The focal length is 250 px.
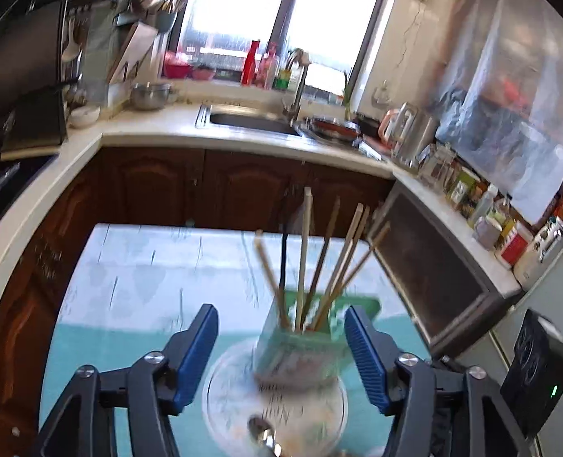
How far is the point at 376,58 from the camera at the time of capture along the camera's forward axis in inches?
43.56

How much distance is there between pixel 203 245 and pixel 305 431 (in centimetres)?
37.3

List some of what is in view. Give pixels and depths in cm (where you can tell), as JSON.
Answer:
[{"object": "glass plate", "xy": [231, 398]}, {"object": "metal spoon", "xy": [267, 439], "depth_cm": 22.7}, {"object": "table", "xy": [137, 279], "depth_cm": 36.7}, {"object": "sink", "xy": [251, 120], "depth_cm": 99.6}]

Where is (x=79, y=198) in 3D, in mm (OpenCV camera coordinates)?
(-543, -92, 511)

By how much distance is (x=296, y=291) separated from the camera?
0.256m

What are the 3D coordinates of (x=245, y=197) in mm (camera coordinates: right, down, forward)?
(-125, -107, 866)

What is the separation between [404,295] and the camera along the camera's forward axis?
0.830m

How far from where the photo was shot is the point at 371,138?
4.003ft

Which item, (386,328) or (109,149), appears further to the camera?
(109,149)

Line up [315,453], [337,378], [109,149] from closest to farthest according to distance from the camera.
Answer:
[315,453]
[337,378]
[109,149]

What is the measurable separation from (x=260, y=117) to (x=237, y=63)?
38.8 cm

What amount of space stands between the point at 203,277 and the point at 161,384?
36.7cm

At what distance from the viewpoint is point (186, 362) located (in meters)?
0.073

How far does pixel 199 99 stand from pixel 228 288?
40.74 inches

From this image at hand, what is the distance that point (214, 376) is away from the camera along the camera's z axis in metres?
0.283

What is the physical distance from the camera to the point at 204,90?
41.24 inches

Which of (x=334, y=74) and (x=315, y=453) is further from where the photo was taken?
(x=334, y=74)

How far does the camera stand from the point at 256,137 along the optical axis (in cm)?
77.4
